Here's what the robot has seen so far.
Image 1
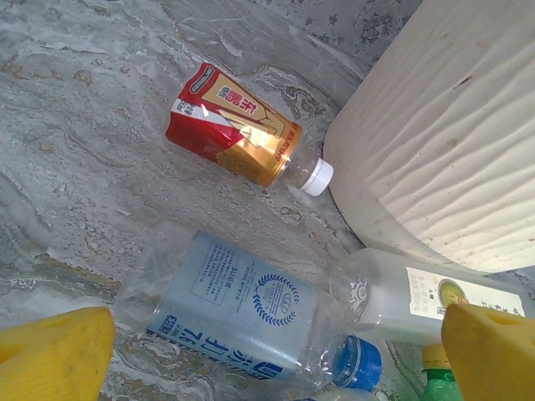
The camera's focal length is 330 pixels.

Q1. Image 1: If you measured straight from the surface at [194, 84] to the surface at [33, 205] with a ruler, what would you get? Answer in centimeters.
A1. 12.9 centimetres

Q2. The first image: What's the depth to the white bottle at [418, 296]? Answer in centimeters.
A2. 22.3 centimetres

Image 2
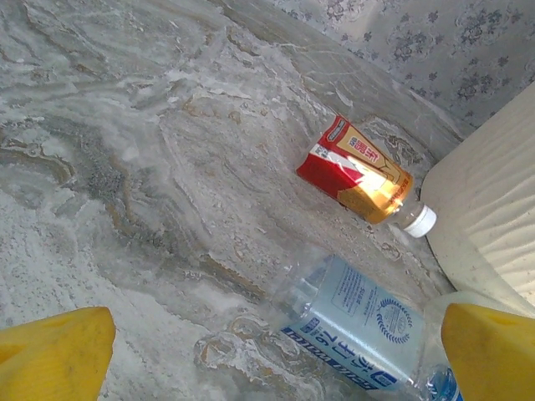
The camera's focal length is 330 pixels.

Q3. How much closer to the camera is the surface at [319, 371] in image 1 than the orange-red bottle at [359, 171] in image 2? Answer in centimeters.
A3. 9.9 centimetres

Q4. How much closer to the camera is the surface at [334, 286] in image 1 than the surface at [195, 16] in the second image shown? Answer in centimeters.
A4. 12.1 centimetres

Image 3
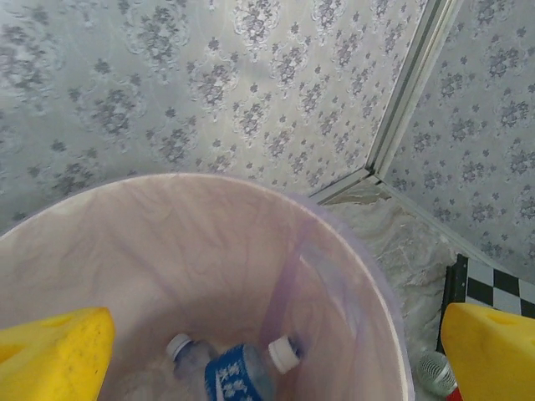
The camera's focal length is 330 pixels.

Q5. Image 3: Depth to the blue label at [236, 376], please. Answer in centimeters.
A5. 31.3 centimetres

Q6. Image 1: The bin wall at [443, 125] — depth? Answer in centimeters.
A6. 20.4 centimetres

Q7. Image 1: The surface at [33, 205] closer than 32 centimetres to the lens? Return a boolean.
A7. true

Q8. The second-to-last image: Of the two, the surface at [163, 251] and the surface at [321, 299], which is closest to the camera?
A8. the surface at [321, 299]

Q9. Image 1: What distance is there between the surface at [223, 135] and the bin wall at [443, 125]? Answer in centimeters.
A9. 14.5 centimetres

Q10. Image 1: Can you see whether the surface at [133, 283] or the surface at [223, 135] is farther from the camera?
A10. the surface at [223, 135]

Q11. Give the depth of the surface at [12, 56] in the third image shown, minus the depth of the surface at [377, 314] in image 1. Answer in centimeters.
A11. 3.6 centimetres

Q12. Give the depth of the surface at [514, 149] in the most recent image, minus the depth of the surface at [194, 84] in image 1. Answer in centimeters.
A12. 33.4 centimetres

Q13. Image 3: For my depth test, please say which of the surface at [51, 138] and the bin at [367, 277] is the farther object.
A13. the surface at [51, 138]

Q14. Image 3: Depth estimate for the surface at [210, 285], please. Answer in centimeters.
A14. 36.5 centimetres

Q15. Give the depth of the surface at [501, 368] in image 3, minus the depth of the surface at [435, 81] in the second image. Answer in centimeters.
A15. -42.4 centimetres

